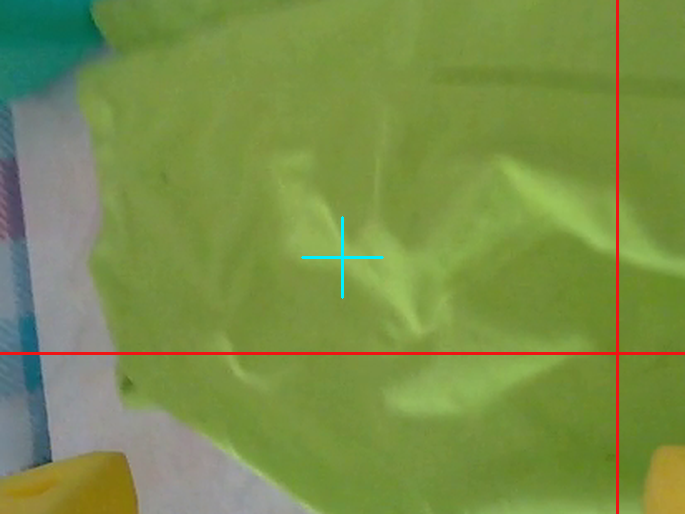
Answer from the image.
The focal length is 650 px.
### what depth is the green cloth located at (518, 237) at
Somewhere near 22.6 centimetres.

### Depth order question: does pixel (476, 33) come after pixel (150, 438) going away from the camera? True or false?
false

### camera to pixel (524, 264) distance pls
Around 22.4 centimetres.

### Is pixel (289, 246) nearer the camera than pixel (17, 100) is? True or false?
true

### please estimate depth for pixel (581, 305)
Maybe 21.0 centimetres.

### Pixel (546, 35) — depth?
22.1 centimetres or so.

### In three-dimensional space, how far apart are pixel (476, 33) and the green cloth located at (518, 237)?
I get 8.0 centimetres.

